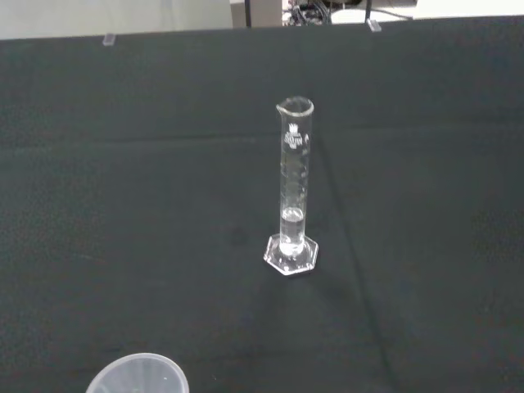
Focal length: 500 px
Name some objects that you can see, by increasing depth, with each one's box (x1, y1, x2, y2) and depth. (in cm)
- clear plastic cup: [87, 353, 189, 393], 33.3 cm
- glass graduated cylinder: [279, 123, 310, 256], 44.5 cm

